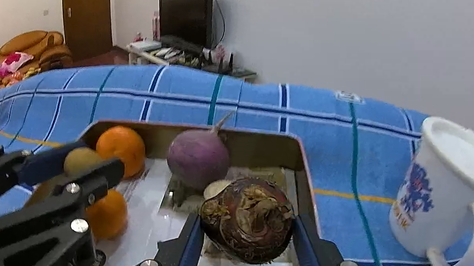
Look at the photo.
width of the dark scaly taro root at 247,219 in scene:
4.0 cm
